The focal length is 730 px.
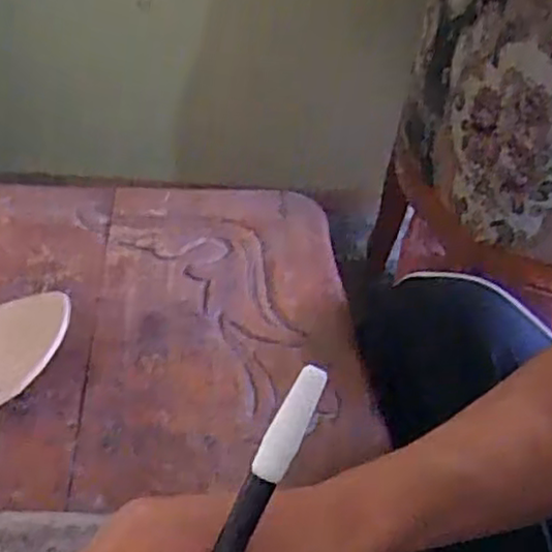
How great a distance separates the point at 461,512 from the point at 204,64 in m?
1.415

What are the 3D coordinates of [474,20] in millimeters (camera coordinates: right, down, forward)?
(212, -269, 836)

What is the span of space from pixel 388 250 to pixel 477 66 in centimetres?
55.3

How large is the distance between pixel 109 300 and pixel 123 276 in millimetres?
29

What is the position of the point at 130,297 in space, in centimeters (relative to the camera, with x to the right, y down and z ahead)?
(-9.9, 1.6, 49.3)

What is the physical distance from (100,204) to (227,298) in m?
0.155

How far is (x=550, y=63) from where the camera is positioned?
28.34 inches

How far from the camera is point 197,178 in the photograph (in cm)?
191.7

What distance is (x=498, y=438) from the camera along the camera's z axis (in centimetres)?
31.6

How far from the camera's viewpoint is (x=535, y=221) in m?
0.783

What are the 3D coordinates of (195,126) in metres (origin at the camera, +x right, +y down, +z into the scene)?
(-0.186, -0.333, 1.725)

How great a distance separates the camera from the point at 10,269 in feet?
1.664

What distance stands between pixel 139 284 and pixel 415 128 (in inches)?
23.23

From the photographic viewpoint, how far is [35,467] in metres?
0.360

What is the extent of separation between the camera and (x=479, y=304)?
476mm

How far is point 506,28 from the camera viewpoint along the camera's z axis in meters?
0.768

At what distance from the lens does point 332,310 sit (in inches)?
19.57
